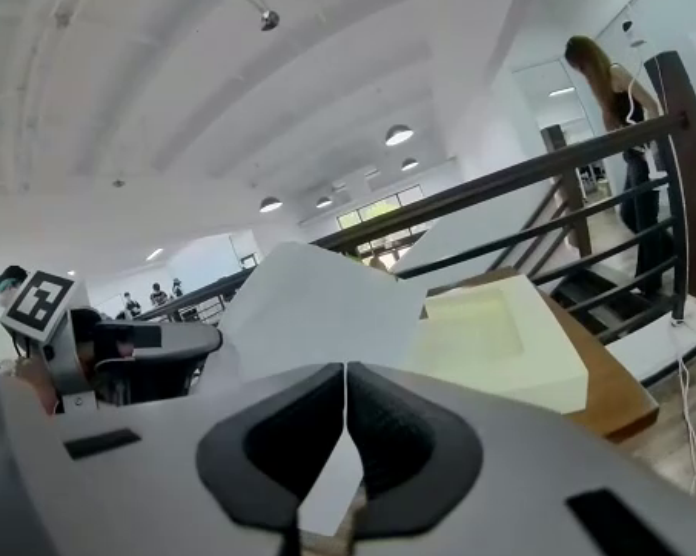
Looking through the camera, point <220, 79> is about 2.308 m away.
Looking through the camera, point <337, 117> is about 3.907 m away.
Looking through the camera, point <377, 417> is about 0.084 m away.
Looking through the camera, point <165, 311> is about 1.383 m away.
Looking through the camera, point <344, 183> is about 5.880 m away.
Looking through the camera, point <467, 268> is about 2.106 m away.
